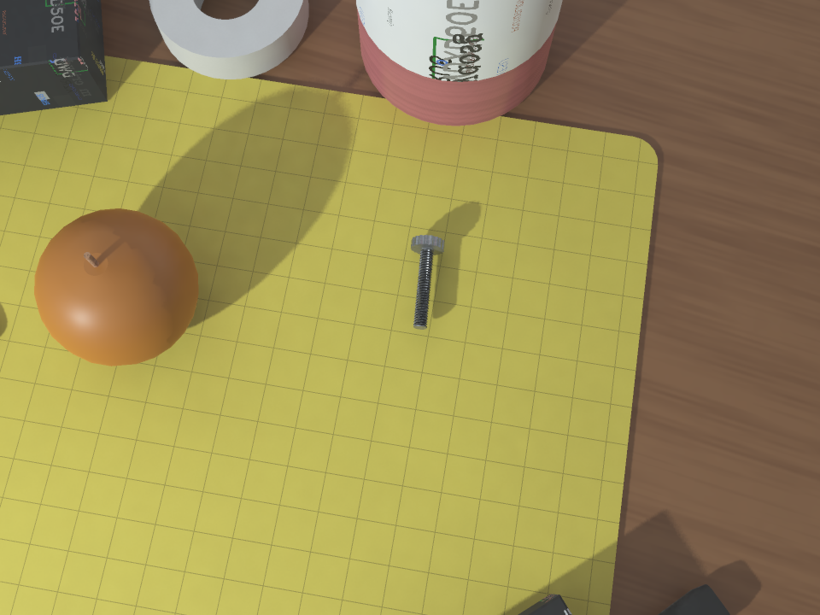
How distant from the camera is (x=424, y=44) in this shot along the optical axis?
378mm

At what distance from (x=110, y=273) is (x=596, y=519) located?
0.213 m

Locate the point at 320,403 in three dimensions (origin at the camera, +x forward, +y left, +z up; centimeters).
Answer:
(40.3, 3.7, -4.0)

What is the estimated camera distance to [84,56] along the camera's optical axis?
0.413 metres

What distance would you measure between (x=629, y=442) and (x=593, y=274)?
7.3 centimetres

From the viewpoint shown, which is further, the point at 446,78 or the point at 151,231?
the point at 446,78

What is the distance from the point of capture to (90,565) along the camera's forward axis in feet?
1.265

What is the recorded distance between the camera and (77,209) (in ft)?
1.403

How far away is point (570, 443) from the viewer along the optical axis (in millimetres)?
399

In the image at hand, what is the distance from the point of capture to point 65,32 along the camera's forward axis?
40.9 centimetres

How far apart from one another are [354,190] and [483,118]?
6.7 centimetres

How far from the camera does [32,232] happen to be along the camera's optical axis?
42.5 centimetres

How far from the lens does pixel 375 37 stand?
0.400 metres

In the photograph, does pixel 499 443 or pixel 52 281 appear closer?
pixel 52 281

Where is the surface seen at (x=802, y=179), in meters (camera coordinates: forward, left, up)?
(0.433, -0.176, 0.057)

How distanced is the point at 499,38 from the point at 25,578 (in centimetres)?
28.2

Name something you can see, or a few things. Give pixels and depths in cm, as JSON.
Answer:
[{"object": "bolt", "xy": [424, 274], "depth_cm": 40.9}]

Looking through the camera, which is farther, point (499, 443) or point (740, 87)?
point (740, 87)
